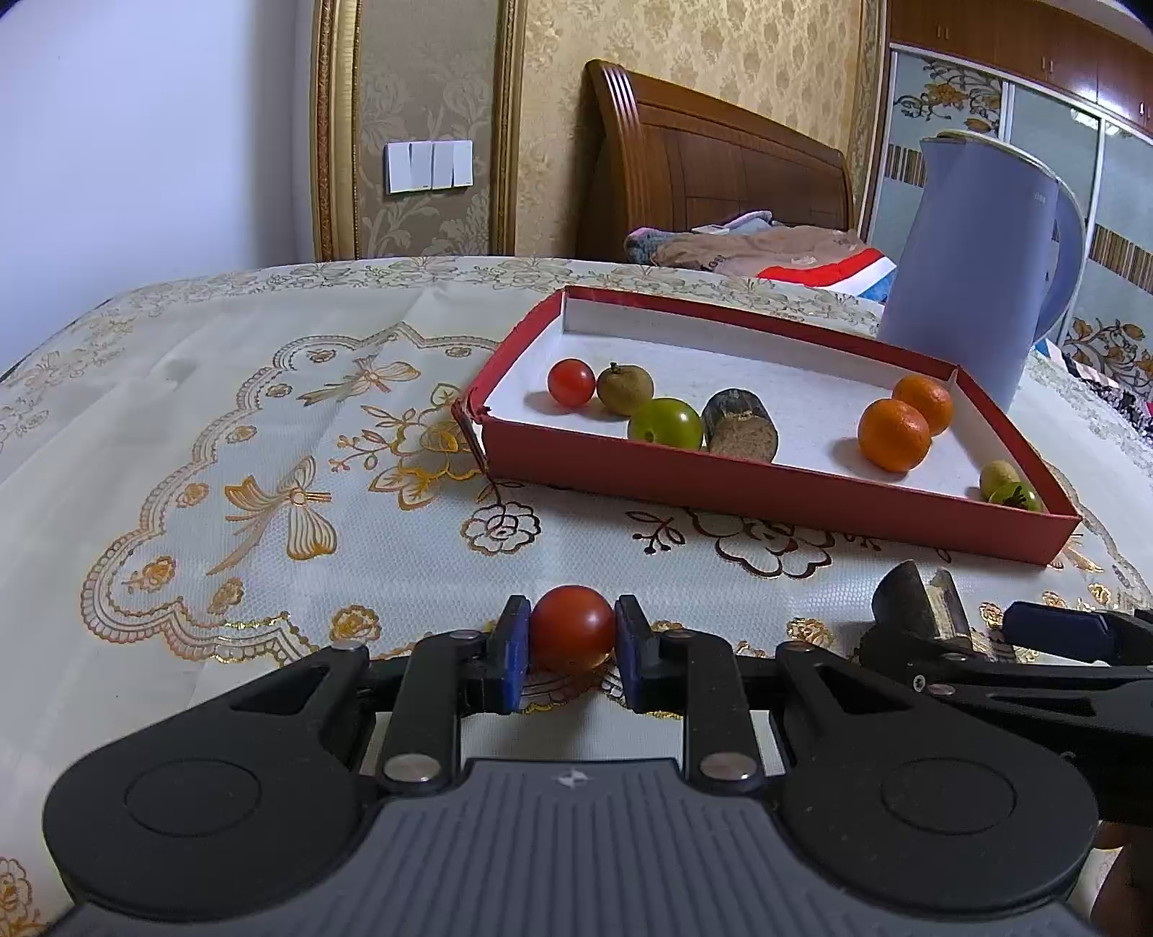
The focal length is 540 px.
A grasp on the matching tomato at <571, 383> requires a jaw opening of about 2.5 cm.
Looking at the red tray at <757, 487> and the matching tomato at <571, 383>, the camera sits closer to the red tray.
The straight-line distance between the desk at <217, 447> and the matching tomato at <571, 383> is 19.7 cm.
Of the desk at <217, 447> and the red cherry tomato at <571, 628>, the one nearer the lens is the red cherry tomato.
